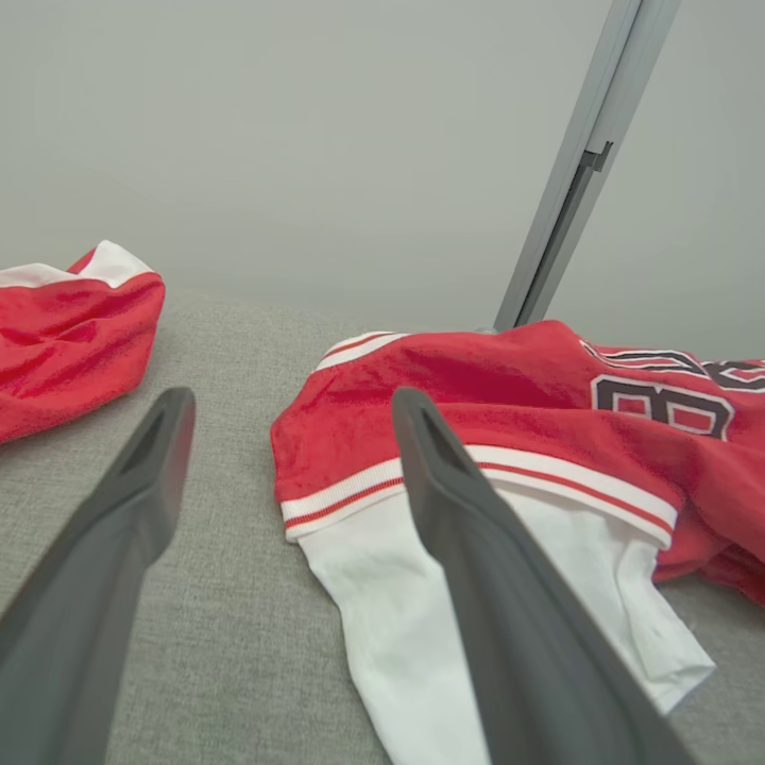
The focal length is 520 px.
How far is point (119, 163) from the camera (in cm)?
67.2
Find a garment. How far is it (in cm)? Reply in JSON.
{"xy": [647, 449], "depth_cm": 20.5}
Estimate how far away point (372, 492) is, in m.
0.21
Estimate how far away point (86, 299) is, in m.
0.28
